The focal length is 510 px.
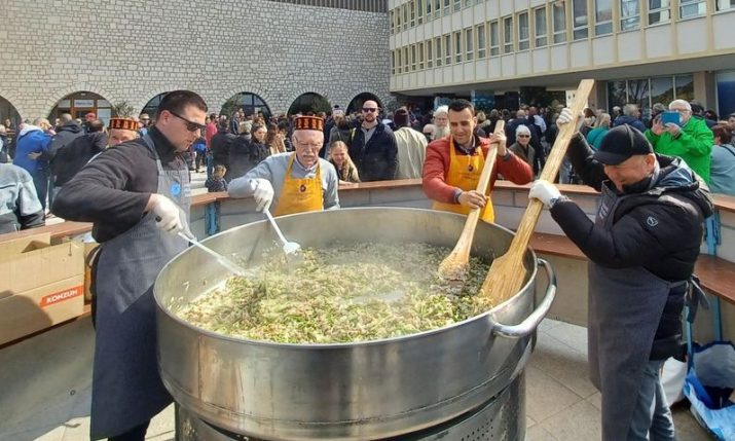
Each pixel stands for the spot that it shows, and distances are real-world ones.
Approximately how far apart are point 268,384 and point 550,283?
1036mm

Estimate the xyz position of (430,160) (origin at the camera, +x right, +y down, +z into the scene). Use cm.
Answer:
(40, -38, 321)

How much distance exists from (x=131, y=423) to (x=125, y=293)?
496 mm

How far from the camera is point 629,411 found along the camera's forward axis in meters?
2.11

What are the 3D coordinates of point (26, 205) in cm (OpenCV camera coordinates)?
(-268, -12, 399)

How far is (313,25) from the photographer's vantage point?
32344 mm

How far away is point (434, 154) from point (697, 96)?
19786 millimetres

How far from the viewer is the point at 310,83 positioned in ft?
107

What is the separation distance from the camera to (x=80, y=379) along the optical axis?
328 centimetres

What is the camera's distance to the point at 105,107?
27.7 m

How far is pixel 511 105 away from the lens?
27.9 meters

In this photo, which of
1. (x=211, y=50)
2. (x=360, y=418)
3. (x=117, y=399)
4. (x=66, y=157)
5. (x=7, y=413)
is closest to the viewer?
(x=360, y=418)

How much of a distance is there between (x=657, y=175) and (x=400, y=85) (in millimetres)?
34169

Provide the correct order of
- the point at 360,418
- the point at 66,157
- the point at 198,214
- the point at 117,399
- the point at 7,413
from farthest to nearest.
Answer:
the point at 66,157 > the point at 198,214 > the point at 7,413 > the point at 117,399 > the point at 360,418

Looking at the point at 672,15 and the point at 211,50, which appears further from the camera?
the point at 211,50

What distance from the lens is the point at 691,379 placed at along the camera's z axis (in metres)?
2.87

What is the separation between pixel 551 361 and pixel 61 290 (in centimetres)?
322

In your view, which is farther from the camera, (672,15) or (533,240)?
(672,15)

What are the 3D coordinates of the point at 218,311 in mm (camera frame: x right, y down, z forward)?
(-556, 341, 1897)

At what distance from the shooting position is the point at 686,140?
17.4ft

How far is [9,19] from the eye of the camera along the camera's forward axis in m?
24.7

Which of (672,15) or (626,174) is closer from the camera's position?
(626,174)

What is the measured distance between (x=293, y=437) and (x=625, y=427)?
60.2 inches
